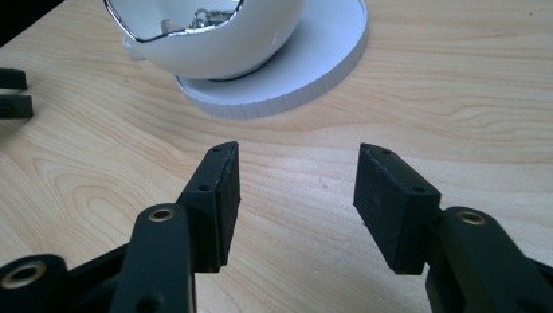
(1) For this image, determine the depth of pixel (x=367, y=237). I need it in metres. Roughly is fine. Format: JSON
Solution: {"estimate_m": 0.14}
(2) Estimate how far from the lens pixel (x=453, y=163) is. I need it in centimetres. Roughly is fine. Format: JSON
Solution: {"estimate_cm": 15}
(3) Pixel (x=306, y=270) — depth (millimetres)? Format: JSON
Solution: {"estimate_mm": 143}
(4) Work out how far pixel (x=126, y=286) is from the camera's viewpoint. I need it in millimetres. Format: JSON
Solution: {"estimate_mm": 50}
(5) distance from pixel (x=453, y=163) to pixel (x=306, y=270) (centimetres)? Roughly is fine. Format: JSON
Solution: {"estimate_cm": 9}
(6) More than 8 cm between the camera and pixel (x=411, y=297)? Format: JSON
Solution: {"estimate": true}
